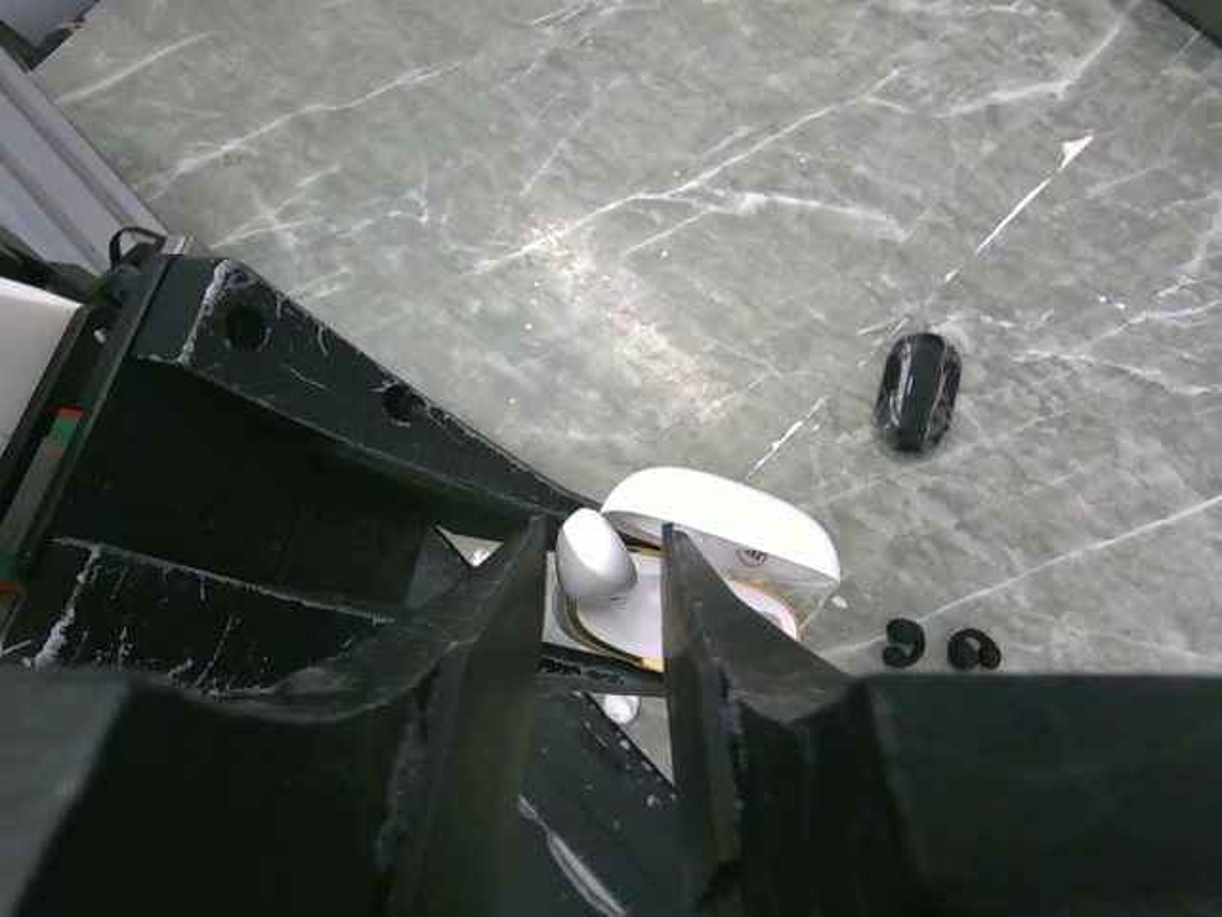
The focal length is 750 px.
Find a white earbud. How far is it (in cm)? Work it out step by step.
Pixel: (596, 568)
Edge pixels: (573, 514), (606, 598)
Span in the image = √((606 − 573)² + (598 − 514)²) = 90 px
Physical span ≈ 1.7 cm
Distance = focal length × physical span / span in the image = 750 × 1.7 / 90 = 14.2 cm
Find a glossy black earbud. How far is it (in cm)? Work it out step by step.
Pixel: (969, 650)
Edge pixels: (948, 650), (999, 650)
Span in the image = 999 − 948 = 51 px
Physical span ≈ 2.7 cm
Distance = focal length × physical span / span in the image = 750 × 2.7 / 51 = 39.7 cm
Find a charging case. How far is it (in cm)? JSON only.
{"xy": [757, 539], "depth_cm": 15.0}
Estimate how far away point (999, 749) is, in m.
0.03
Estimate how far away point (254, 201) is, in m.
0.46
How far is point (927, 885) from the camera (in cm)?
2.9
